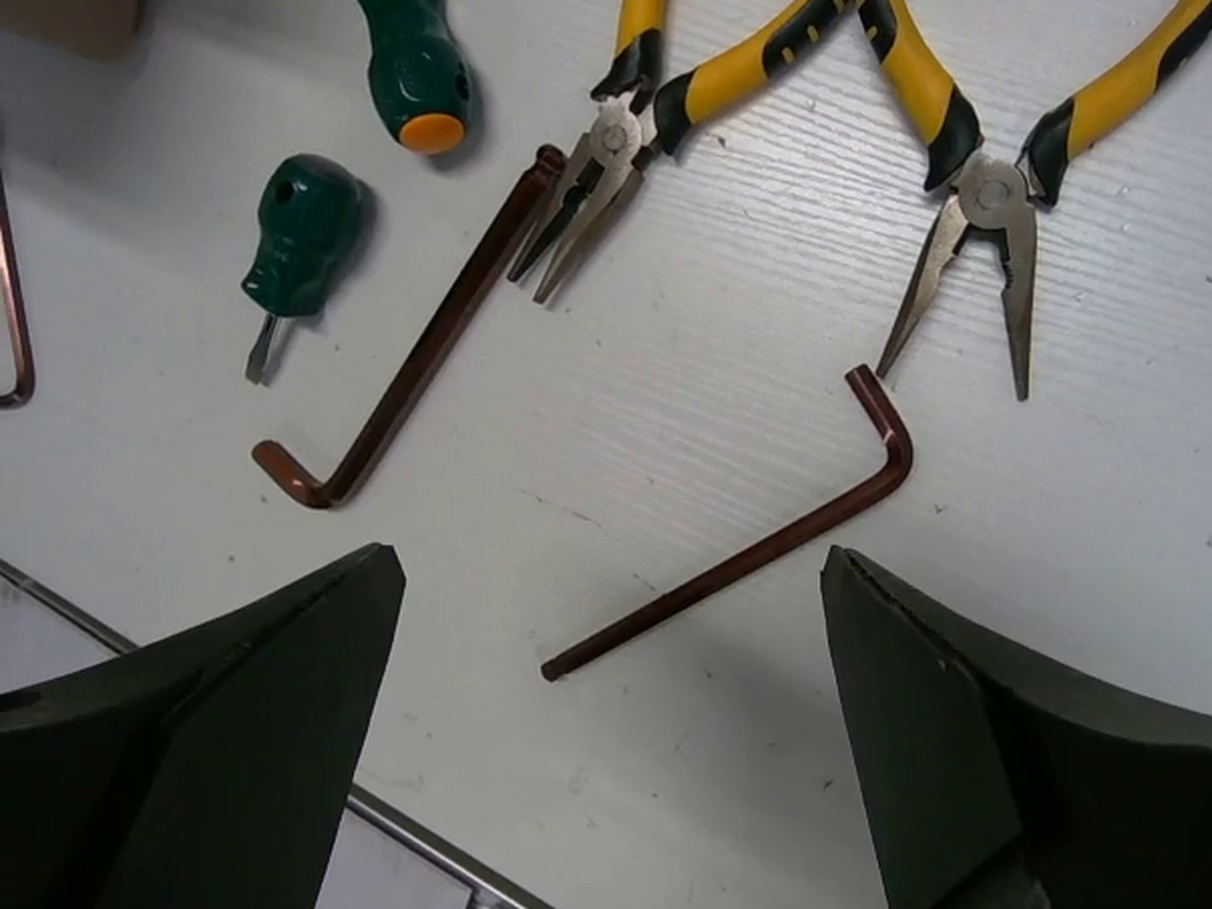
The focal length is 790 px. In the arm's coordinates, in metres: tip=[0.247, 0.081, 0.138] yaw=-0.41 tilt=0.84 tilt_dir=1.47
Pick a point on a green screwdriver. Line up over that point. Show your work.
Green screwdriver: at (314, 202)
Where the gripper would land: (749, 491)
Error right in the image ≈ -0.153 m
Error up in the image ≈ 0.101 m
Image right, in the arm's axes = (cos(yaw), sin(yaw)) = (cos(-0.41), sin(-0.41)) = (0.917, -0.399)
Image up, in the arm's axes = (-sin(yaw), cos(yaw)) = (0.399, 0.917)
Move = error right · image right + error up · image up = -0.153 · (0.917, -0.399) + 0.101 · (0.399, 0.917) = (-0.100, 0.154) m
Target = tip + move = (0.247, 0.081) + (-0.100, 0.154) = (0.147, 0.235) m
Distance to move = √((-0.100)² + 0.154²) = 0.184 m
Already lined up (within 0.02 m)? 0.184 ≥ 0.02, so no
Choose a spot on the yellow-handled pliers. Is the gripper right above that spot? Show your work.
Yellow-handled pliers: at (993, 198)
Where the gripper would land: (749, 491)
Error right in the image ≈ 0.072 m
Error up in the image ≈ 0.089 m
Image right, in the arm's axes = (cos(yaw), sin(yaw)) = (cos(-0.41), sin(-0.41)) = (0.917, -0.399)
Image up, in the arm's axes = (-sin(yaw), cos(yaw)) = (0.399, 0.917)
Move = error right · image right + error up · image up = 0.072 · (0.917, -0.399) + 0.089 · (0.399, 0.917) = (0.102, 0.053) m
Target = tip + move = (0.247, 0.081) + (0.102, 0.053) = (0.349, 0.134) m
Distance to move = √(0.102² + 0.053²) = 0.115 m
Lined up (within 0.02 m)? 0.115 ≥ 0.02, so no
